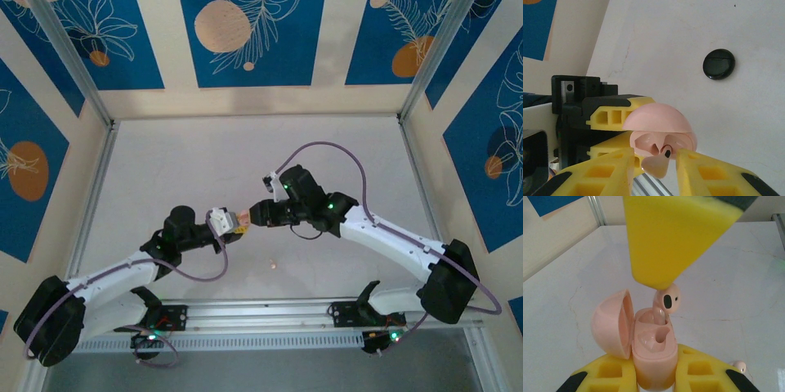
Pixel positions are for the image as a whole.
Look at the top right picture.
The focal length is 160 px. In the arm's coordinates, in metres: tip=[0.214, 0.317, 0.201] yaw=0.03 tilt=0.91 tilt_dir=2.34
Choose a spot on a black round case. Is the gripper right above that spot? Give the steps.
Black round case: pixel (719, 63)
Going straight down, the gripper lands at: (655, 155)
Error right in the picture ≈ -0.016 m, ignoring height (the point only appears right of the landing spot because of the viewpoint)
Error up in the picture ≈ 0.111 m
Picture right, in the arm's axes = (cos(yaw), sin(yaw)) = (cos(0.03), sin(0.03)) = (1.000, 0.030)
Picture up, in the arm's axes = (-sin(yaw), cos(yaw)) = (-0.030, 1.000)
Move = error right · picture right + error up · picture up = -0.016 · (1.000, 0.030) + 0.111 · (-0.030, 1.000) = (-0.019, 0.111) m
Target = tip + move = (0.214, 0.317) + (-0.019, 0.111) = (0.195, 0.428) m
Distance to move = √((-0.019)² + 0.111²) = 0.113 m
Lined up (within 0.02 m)? 0.113 ≥ 0.02, so no
